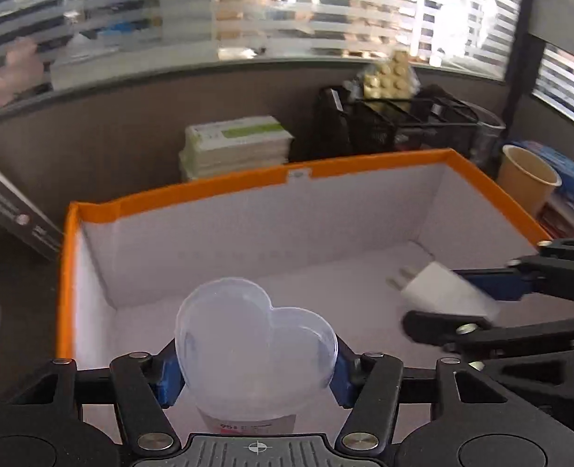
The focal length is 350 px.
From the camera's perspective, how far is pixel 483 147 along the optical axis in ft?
1.439

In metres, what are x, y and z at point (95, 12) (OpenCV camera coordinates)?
(-0.160, -0.197, 0.226)

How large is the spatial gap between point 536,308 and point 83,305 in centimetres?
29.6

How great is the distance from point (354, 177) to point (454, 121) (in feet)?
0.716

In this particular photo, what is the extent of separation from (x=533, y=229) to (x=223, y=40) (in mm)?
310

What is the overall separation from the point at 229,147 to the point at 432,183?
18.5 centimetres

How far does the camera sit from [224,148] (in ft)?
1.025

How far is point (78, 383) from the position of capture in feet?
0.248

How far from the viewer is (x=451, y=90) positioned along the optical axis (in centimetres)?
44.2

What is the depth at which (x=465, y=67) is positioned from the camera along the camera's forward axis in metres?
0.434

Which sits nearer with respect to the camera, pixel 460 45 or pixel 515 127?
pixel 460 45

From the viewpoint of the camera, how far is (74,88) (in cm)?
25.6

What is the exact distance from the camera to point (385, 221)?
292 mm

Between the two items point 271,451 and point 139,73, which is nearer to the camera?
point 271,451

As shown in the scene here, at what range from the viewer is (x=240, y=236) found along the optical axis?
0.240 m

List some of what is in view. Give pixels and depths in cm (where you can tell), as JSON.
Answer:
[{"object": "charger", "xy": [440, 291]}, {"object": "orange-rimmed white box", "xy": [296, 175], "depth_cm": 22.4}, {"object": "clear heart-shaped plastic box", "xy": [255, 338]}]

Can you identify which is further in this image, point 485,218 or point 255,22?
point 255,22

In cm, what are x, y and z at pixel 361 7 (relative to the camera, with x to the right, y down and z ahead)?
(8.7, -25.1, 32.4)
